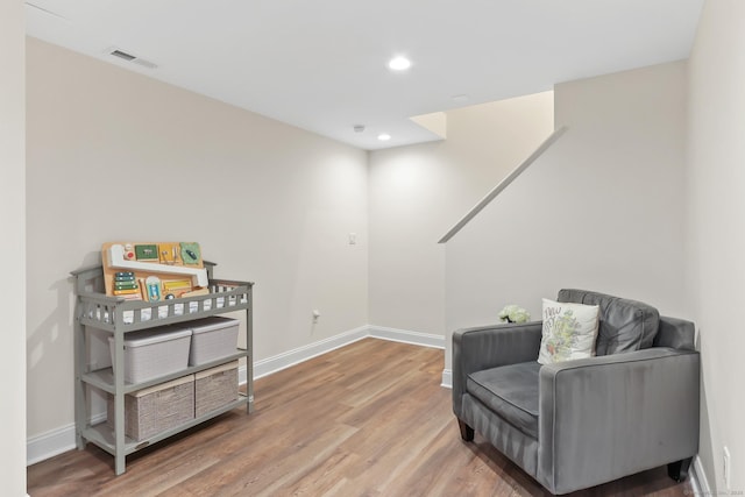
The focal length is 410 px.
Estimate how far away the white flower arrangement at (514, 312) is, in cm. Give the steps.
Opposite edges: (498, 315), (530, 315)
Real size: about 22.0 cm
Apparent size = 530 - 498 = 32 px
Distance from the camera = focal length * real size / apparent size = 410 * 22.0 / 32 = 281.9 cm
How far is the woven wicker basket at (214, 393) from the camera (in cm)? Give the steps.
Opposite edges: (238, 361), (196, 417)
Real size: about 44.6 cm
Apparent size = sqrt((238 - 196)^2 + (417 - 361)^2) = 70 px
Distance from the camera = focal length * real size / apparent size = 410 * 44.6 / 70 = 261.2 cm
